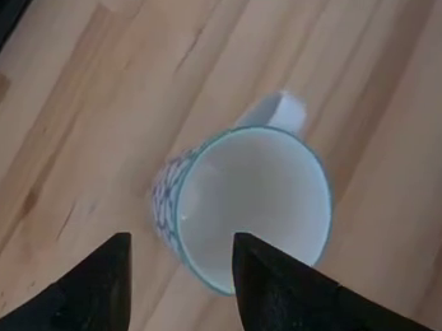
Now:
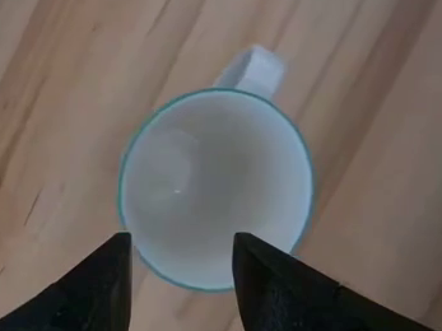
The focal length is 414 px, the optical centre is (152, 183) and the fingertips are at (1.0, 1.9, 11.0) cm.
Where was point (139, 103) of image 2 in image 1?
[165, 134]
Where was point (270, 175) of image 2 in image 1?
[296, 200]
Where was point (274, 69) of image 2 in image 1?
[300, 110]
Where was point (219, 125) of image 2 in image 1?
[257, 156]
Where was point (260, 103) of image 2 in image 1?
[289, 138]
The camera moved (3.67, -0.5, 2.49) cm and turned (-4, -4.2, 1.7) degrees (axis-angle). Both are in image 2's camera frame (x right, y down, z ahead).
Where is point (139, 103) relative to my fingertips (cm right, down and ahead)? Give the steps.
Match in image 1: (165, 134)
Lens distortion: small
Corrected for the turn = (165, 134) rotated by (4, 4.2, -1.7) degrees = (194, 103)
Parallax in x = 194 - 139 = 55 px
Pixels from centre = 194 - 152 = 42 px
Depth = (focal length × move right - pixels from centre × move ahead) / parallax = (414 × 3.67 - 42 × 2.49) / 55 = (1519.38 - 104.58) / 55 = 1414.8 / 55 = 25.7 cm
Right of the camera = (x - centre x) × depth / focal length = (139 - 152) × 25.7 / 414 = -0.8 cm
Down from the camera = (y - centre y) × depth / focal length = (103 - 183) × 25.7 / 414 = -5.0 cm
Offset = (right, down, depth) - fingertips = (-0.8, -5.0, 25.7) - (1.0, 1.9, 11.0) = (-1.8, -6.9, 14.7) cm
Between the fingers? no
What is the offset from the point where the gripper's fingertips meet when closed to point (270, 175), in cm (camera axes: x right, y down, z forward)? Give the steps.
Match in image 1: (296, 200)
Lens distortion: small
Corrected for the turn = (296, 200) rotated by (4, 4.2, -1.7) degrees = (331, 166)
Parallax in x = 331 - 270 = 61 px
Pixels from centre = 331 - 152 = 179 px
Depth = (focal length × move right - pixels from centre × move ahead) / parallax = (414 × 3.67 - 179 × 2.49) / 61 = (1519.38 - 445.71) / 61 = 1073.67 / 61 = 17.6 cm
Right of the camera = (x - centre x) × depth / focal length = (270 - 152) × 17.6 / 414 = 5.0 cm
Down from the camera = (y - centre y) × depth / focal length = (175 - 183) × 17.6 / 414 = -0.3 cm
Offset = (right, down, depth) - fingertips = (5.0, -0.3, 17.6) - (1.0, 1.9, 11.0) = (4.0, -2.2, 6.6) cm
Between the fingers? no
